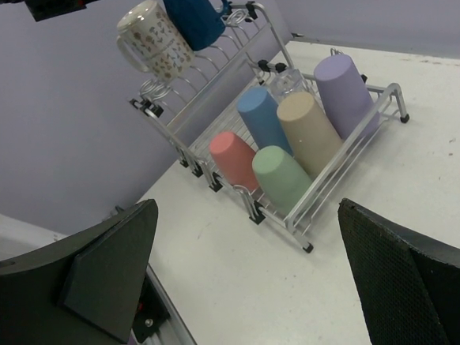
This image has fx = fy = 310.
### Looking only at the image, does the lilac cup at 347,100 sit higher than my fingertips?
Yes.

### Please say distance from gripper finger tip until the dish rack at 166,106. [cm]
The gap is 42.9 cm.

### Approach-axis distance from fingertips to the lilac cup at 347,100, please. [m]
That'd be 0.297 m.

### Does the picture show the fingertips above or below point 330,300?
The fingertips appear above point 330,300 in the picture.

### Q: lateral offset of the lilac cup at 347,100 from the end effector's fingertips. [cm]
Probably 15.3 cm right.

